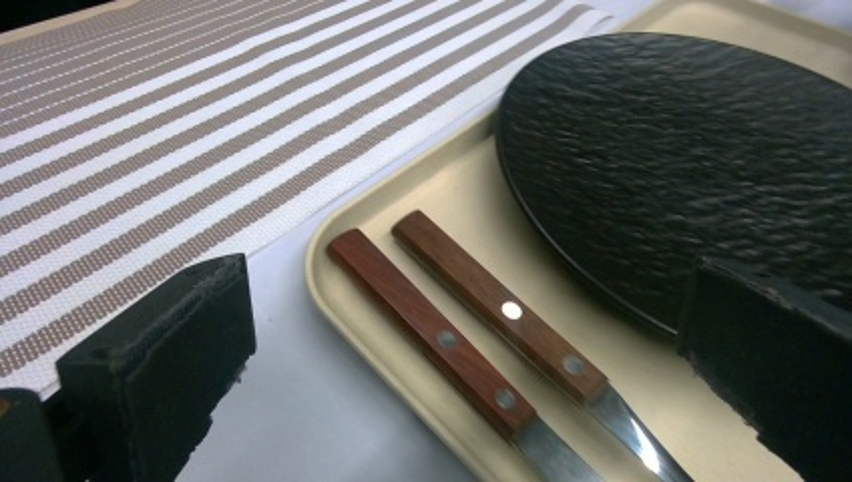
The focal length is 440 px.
How much is the width of the brown wooden handle at [505, 406]? A rough figure will do. 13 millimetres
What is the length of the brown wooden handle at [505, 406] at its widest or tallest, whichever is longer? A rough figure will do. 95 millimetres
Which one is less deep in the scene, the brown-and-white striped placemat at [201, 115] or the brown wooden handle at [505, 406]? The brown wooden handle
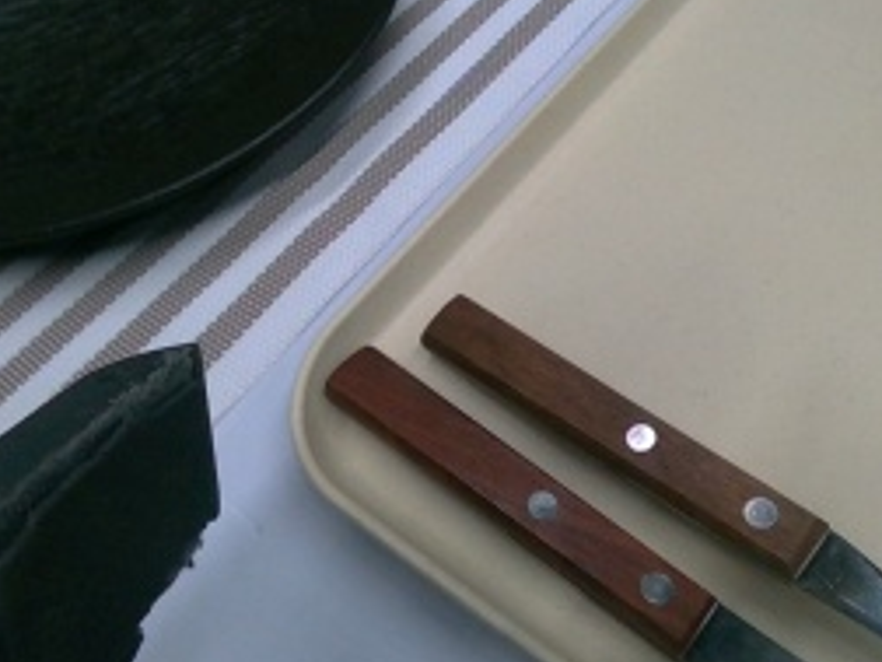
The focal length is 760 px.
Which one is less deep in the scene, the plate at [120, 54] or the brown wooden handle at [624, 436]? The brown wooden handle
